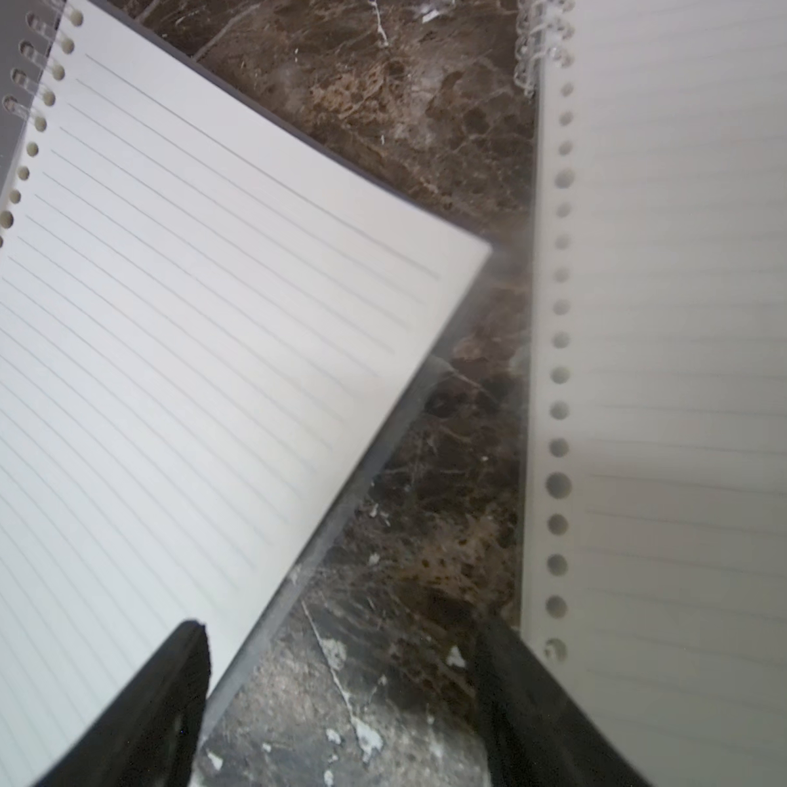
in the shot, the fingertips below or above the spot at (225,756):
above
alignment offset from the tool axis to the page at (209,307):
left 5 cm; up 4 cm
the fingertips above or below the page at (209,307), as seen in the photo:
below
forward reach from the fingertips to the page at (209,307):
10 cm
